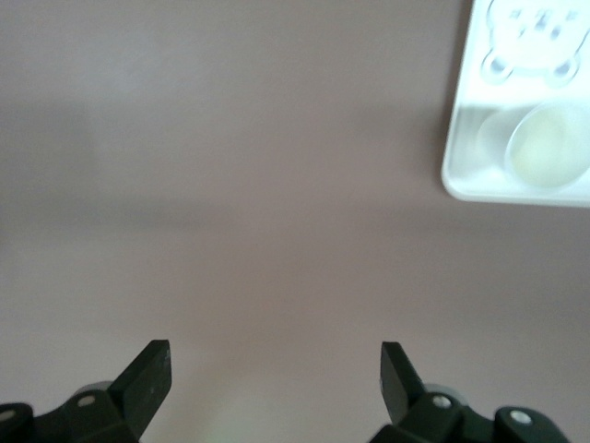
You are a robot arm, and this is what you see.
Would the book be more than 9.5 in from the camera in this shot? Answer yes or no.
I don't see a book.

distance from camera to pixel (441, 252)?
16.5 in.

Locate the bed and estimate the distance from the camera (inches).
There isn't a bed in this view.

